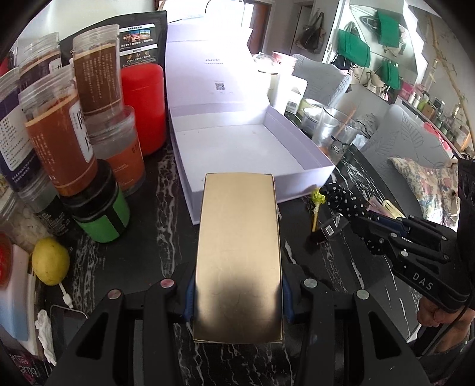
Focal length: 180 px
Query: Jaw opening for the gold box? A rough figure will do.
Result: 4 centimeters
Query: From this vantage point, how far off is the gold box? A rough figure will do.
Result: 8 centimeters
